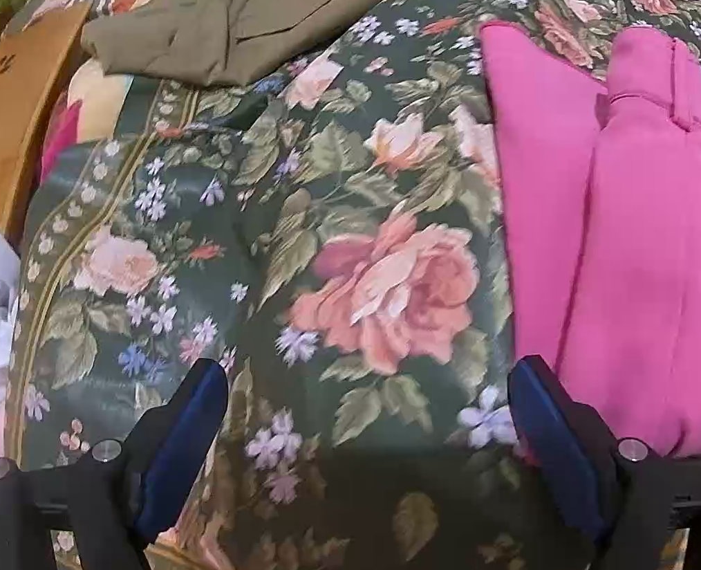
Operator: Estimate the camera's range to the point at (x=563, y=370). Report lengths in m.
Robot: 0.108m.
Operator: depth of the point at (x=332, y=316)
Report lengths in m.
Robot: 0.139m.
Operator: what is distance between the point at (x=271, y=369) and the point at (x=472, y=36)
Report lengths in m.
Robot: 0.189m.
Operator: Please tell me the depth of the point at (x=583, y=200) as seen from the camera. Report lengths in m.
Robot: 0.123m.
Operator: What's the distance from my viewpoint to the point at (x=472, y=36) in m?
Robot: 0.189m.
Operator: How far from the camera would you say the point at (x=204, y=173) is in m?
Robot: 0.269m.
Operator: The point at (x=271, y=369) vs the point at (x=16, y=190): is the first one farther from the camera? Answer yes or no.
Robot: No.
